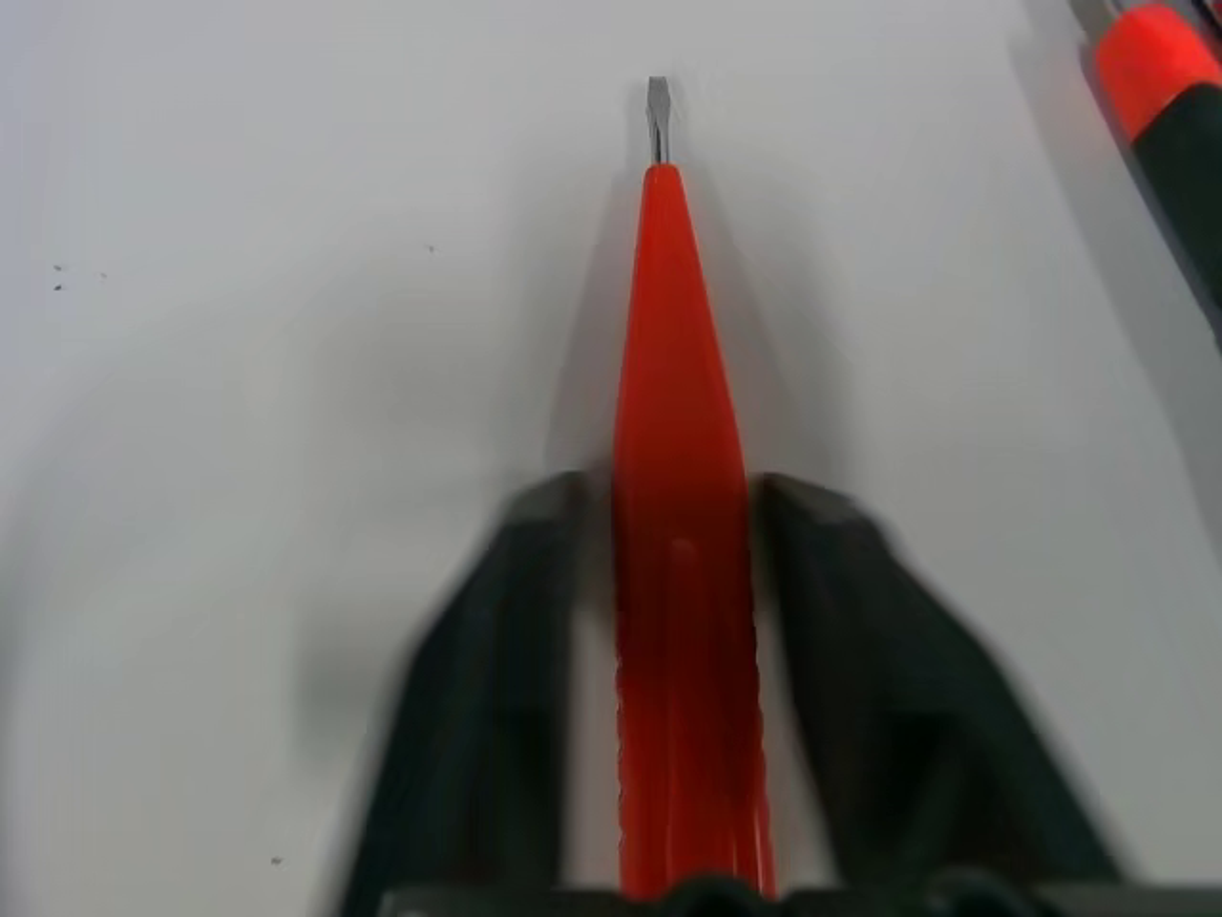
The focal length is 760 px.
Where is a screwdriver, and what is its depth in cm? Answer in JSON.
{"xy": [694, 803], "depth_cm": 8.8}
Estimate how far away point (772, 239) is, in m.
0.108
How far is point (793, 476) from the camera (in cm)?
9.8
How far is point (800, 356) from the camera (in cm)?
10.4
